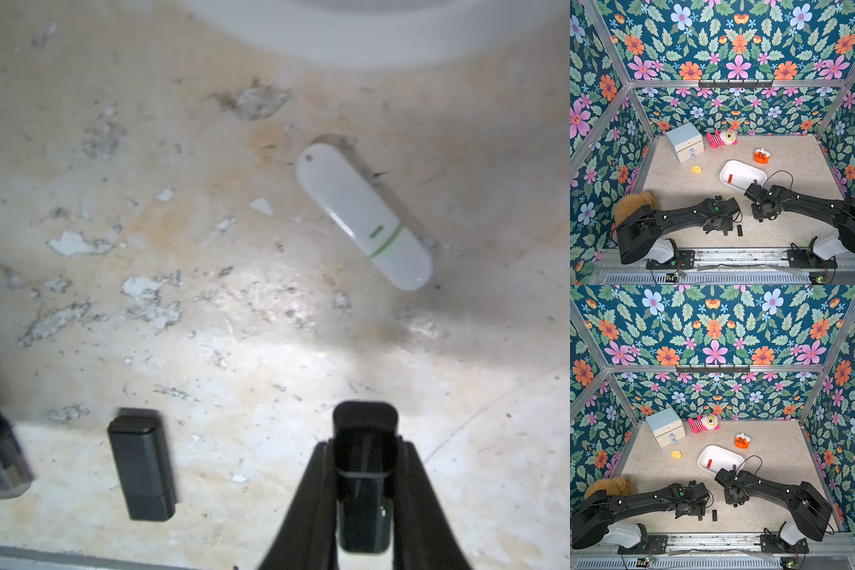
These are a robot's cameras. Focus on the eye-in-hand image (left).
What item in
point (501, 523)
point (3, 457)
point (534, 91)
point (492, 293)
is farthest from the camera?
point (3, 457)

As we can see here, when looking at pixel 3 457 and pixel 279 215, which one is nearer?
pixel 279 215

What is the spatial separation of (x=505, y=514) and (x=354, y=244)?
0.15 metres

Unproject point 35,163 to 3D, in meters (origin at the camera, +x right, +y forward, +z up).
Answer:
(-0.085, 0.134, 0.040)

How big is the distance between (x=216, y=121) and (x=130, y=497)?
16.3cm

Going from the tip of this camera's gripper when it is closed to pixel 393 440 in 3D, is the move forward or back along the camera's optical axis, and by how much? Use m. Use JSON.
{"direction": "back", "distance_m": 0.018}

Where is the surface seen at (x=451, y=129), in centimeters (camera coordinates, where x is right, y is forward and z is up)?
(5.6, 9.7, 4.9)

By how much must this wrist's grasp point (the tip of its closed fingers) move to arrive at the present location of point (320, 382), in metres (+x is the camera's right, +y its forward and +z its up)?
(-0.005, 0.045, 0.010)

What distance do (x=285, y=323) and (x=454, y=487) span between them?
11.2cm

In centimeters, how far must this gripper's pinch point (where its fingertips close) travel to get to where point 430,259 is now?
6.9

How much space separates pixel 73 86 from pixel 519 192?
0.507ft

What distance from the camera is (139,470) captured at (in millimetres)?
165

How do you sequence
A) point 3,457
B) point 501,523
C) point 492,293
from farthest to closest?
point 3,457
point 501,523
point 492,293

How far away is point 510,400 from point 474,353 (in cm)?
2.8

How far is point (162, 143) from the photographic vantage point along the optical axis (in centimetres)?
12.2

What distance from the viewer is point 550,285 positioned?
0.10 meters

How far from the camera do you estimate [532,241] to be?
0.10 metres

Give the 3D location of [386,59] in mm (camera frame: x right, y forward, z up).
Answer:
(32, 96, 67)

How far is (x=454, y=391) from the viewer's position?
0.415ft

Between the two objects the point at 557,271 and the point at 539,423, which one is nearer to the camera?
the point at 557,271

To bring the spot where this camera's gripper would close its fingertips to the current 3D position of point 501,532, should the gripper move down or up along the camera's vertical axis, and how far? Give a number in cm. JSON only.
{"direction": "down", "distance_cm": 6.9}

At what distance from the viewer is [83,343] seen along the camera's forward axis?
15.7 cm

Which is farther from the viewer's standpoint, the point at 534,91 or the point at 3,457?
the point at 3,457

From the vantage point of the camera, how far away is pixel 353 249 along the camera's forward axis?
11.7 cm

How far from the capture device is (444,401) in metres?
0.13

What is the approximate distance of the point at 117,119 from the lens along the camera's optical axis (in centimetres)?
12.3

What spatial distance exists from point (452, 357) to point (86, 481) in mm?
186
